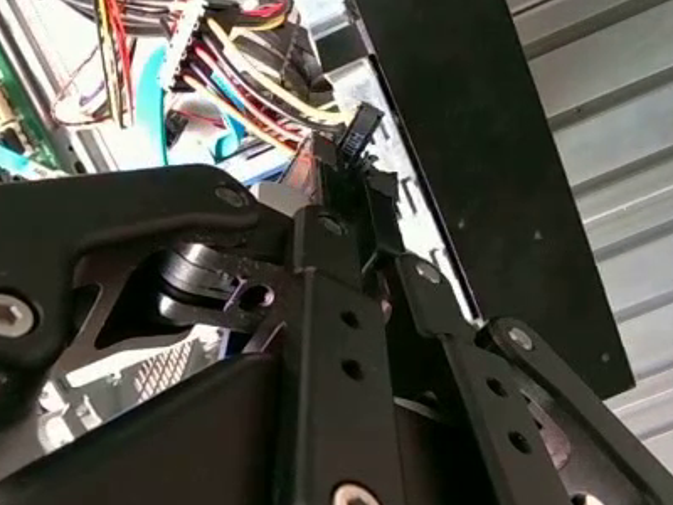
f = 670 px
Seen from the camera, which is farther off, the spot at x=367, y=44 or the spot at x=317, y=179?
Answer:
Between the spot at x=367, y=44 and the spot at x=317, y=179, the one lying at greater depth is the spot at x=367, y=44.
is the spot at x=554, y=361 behind the spot at x=581, y=22 depth-wise
Answer yes or no.
Answer:
no
Depth estimate for the spot at x=5, y=436, please.
Answer:
The spot at x=5, y=436 is at a depth of 6.9 centimetres.
